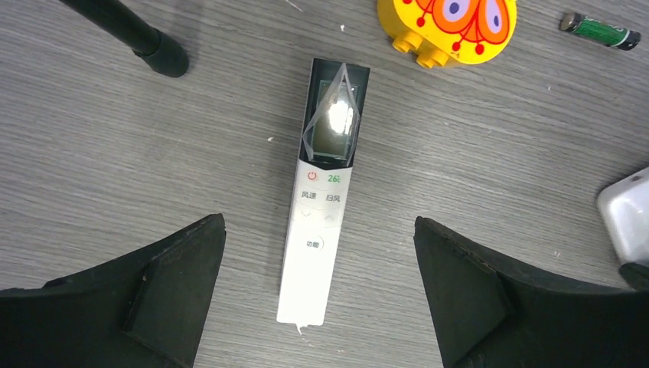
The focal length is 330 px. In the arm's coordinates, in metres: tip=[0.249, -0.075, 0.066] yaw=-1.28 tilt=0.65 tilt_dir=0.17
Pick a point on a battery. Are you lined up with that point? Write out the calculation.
Battery: pixel (614, 36)
Where the gripper would land, going straight down: (313, 206)
Gap right in the image ~ 0.169 m
Gap up in the image ~ 0.091 m
Image right, in the arm's axes = (cos(yaw), sin(yaw)) = (cos(-1.28), sin(-1.28)) = (0.287, -0.958)
Image up, in the arm's axes = (-sin(yaw), cos(yaw)) = (0.958, 0.287)
Move = gap right * image right + gap up * image up = 0.169 * (0.287, -0.958) + 0.091 * (0.958, 0.287) = (0.136, -0.136) m
Target = tip + move = (0.249, -0.075) + (0.136, -0.136) = (0.385, -0.211) m
Distance to move = sqrt(0.136**2 + (-0.136)**2) = 0.192 m
Lined up (within 0.02 m)? 0.192 >= 0.02, so no
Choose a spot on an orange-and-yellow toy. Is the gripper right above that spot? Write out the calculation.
Orange-and-yellow toy: pixel (454, 31)
Where the gripper would land, going straight down: (313, 206)
Gap right in the image ~ 0.066 m
Gap up in the image ~ 0.087 m
Image right, in the arm's axes = (cos(yaw), sin(yaw)) = (cos(-1.28), sin(-1.28)) = (0.287, -0.958)
Image up, in the arm's axes = (-sin(yaw), cos(yaw)) = (0.958, 0.287)
Move = gap right * image right + gap up * image up = 0.066 * (0.287, -0.958) + 0.087 * (0.958, 0.287) = (0.102, -0.038) m
Target = tip + move = (0.249, -0.075) + (0.102, -0.038) = (0.351, -0.113) m
Distance to move = sqrt(0.102**2 + (-0.038)**2) = 0.109 m
Lined up (within 0.02 m)? 0.109 >= 0.02, so no
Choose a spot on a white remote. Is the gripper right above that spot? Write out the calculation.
White remote: pixel (339, 80)
Where the gripper would land, going straight down: (313, 206)
Gap right in the image ~ 0.013 m
Gap up in the image ~ 0.065 m
Image right, in the arm's axes = (cos(yaw), sin(yaw)) = (cos(-1.28), sin(-1.28)) = (0.287, -0.958)
Image up, in the arm's axes = (-sin(yaw), cos(yaw)) = (0.958, 0.287)
Move = gap right * image right + gap up * image up = 0.013 * (0.287, -0.958) + 0.065 * (0.958, 0.287) = (0.066, 0.006) m
Target = tip + move = (0.249, -0.075) + (0.066, 0.006) = (0.315, -0.069) m
Distance to move = sqrt(0.066**2 + 0.006**2) = 0.066 m
Lined up (within 0.02 m)? 0.066 >= 0.02, so no
